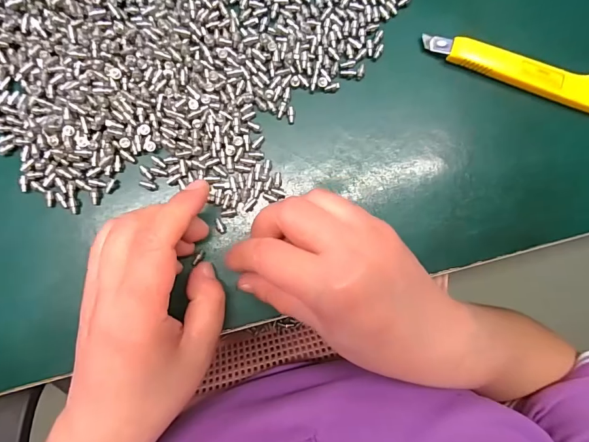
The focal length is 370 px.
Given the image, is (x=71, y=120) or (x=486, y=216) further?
(x=486, y=216)

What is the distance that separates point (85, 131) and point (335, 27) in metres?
0.17

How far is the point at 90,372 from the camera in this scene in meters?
0.18

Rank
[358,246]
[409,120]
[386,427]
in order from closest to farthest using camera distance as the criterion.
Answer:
[358,246] < [386,427] < [409,120]

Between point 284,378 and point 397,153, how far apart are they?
0.18 meters

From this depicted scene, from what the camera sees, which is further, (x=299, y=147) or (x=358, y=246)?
(x=299, y=147)

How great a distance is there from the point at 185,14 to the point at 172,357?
201mm

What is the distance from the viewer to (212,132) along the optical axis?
231 mm

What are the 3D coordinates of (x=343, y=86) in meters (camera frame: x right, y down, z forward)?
(0.032, -0.088, 0.243)

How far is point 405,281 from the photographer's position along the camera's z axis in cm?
18.6

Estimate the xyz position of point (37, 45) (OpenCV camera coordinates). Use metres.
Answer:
(-0.154, -0.105, 0.221)

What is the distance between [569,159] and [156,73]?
27.4cm

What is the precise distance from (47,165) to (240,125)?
4.67 inches

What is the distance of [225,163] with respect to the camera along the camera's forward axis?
0.23 m

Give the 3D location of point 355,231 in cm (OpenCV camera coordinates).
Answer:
(3.1, 0.5, 18.6)

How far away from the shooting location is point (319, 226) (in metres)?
0.19

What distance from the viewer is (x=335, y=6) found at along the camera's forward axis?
0.792ft

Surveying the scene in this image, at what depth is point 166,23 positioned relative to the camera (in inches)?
8.96

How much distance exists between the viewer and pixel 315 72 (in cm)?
23.8

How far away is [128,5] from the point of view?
23.2 cm

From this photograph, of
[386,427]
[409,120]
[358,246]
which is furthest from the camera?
[409,120]

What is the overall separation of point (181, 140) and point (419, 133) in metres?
0.15
